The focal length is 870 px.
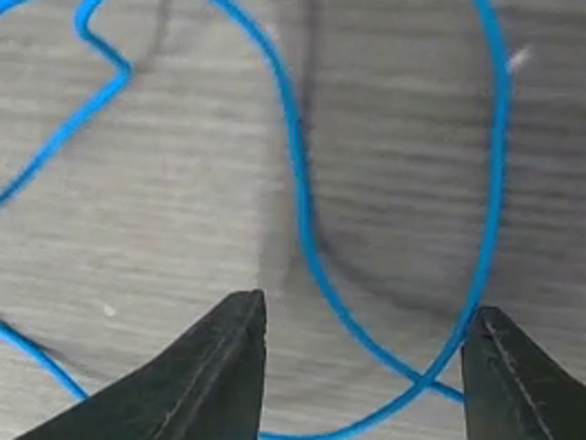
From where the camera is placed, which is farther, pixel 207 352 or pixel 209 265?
pixel 209 265

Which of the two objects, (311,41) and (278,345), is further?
(278,345)

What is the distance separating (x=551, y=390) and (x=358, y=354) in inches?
2.47

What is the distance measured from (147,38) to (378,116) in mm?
41

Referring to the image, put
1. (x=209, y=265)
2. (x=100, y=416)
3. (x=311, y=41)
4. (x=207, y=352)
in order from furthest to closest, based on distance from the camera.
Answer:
(x=209, y=265) > (x=311, y=41) > (x=207, y=352) > (x=100, y=416)

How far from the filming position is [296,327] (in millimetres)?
161

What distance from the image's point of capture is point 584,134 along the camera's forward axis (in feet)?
0.435

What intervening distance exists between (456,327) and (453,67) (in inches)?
1.81

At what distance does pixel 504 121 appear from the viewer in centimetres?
13.5

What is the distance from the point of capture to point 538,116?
5.27 inches

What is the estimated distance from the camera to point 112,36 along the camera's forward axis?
151 mm

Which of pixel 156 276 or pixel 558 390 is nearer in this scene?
pixel 558 390

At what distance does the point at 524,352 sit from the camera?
4.51 inches

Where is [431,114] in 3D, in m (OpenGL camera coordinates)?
(0.022, 0.017, -0.139)

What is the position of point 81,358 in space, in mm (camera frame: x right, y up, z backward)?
(-42, -28, -179)

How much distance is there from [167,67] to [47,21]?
0.89 inches

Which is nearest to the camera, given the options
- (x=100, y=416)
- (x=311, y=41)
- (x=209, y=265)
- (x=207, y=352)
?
(x=100, y=416)

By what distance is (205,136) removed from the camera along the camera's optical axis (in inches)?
6.00

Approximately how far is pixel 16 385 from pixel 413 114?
103 mm

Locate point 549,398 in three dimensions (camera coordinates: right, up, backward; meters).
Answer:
(0.029, -0.020, -0.097)

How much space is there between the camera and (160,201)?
16.0 centimetres

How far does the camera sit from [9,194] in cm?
16.9

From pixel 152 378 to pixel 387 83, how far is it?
61 millimetres
